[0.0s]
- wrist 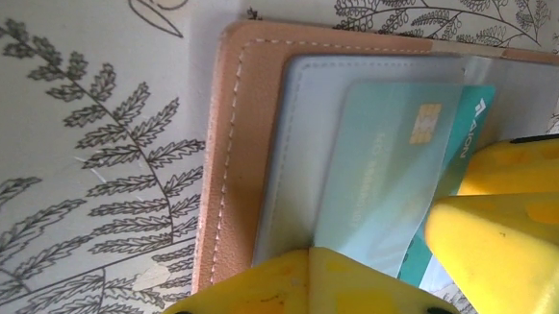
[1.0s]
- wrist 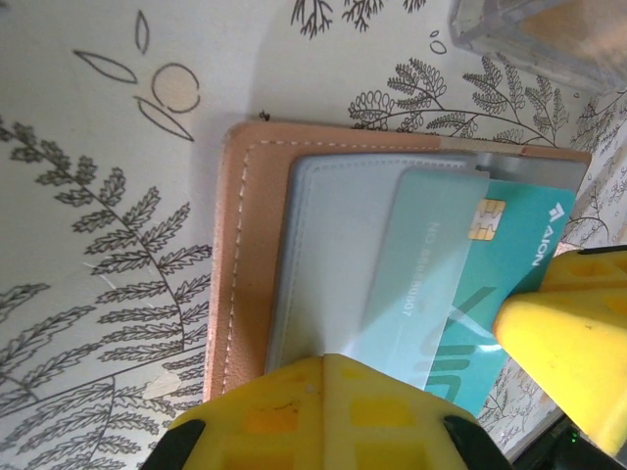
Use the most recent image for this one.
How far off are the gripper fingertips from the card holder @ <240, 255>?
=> Measured at the fingertips, my distance to the card holder @ <240, 255> is 4.1 cm.
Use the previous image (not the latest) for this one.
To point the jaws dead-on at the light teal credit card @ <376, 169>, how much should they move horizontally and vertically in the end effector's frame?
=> You point straight at the light teal credit card @ <376, 169> after moving 1.7 cm right and 2.0 cm up.
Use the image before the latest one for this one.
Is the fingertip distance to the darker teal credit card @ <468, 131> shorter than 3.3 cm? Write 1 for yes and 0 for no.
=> 0
